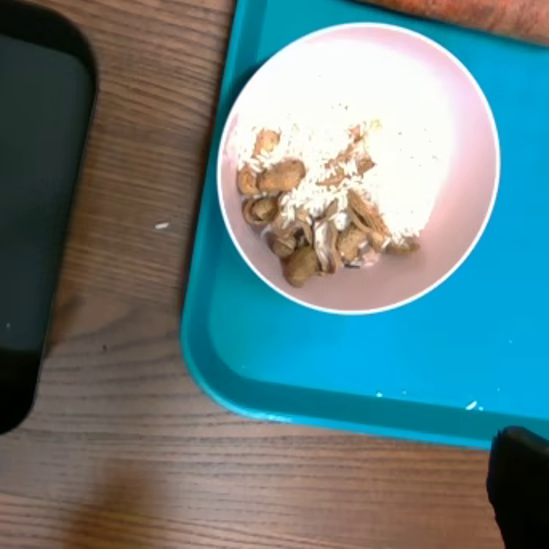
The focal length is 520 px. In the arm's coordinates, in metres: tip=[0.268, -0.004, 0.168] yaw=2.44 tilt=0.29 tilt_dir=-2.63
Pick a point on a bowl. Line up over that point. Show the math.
Bowl: pixel (375, 58)
Where the gripper would land: (206, 269)
Error right in the image ≈ 0.070 m
Error up in the image ≈ 0.095 m
Image right, in the arm's axes = (cos(yaw), sin(yaw)) = (cos(2.44), sin(2.44)) = (-0.764, 0.645)
Image up, in the arm's axes = (-sin(yaw), cos(yaw)) = (-0.645, -0.764)
Move = error right * image right + error up * image up = 0.070 * (-0.764, 0.645) + 0.095 * (-0.645, -0.764) = (-0.115, -0.027) m
Target = tip + move = (0.268, -0.004) + (-0.115, -0.027) = (0.153, -0.031) m
Distance to move = sqrt((-0.115)^2 + (-0.027)^2) = 0.118 m
Lined up to begin with (within 0.02 m)? 0.118 >= 0.02, so no
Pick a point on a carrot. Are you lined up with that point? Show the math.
Carrot: pixel (546, 12)
Where the gripper would land: (206, 269)
Error right in the image ≈ 0.151 m
Error up in the image ≈ 0.119 m
Image right, in the arm's axes = (cos(yaw), sin(yaw)) = (cos(2.44), sin(2.44)) = (-0.764, 0.645)
Image up, in the arm's axes = (-sin(yaw), cos(yaw)) = (-0.645, -0.764)
Move = error right * image right + error up * image up = 0.151 * (-0.764, 0.645) + 0.119 * (-0.645, -0.764) = (-0.192, 0.006) m
Target = tip + move = (0.268, -0.004) + (-0.192, 0.006) = (0.076, 0.002) m
Distance to move = sqrt((-0.192)^2 + 0.006^2) = 0.192 m
Lined up (within 0.02 m)? 0.192 >= 0.02, so no
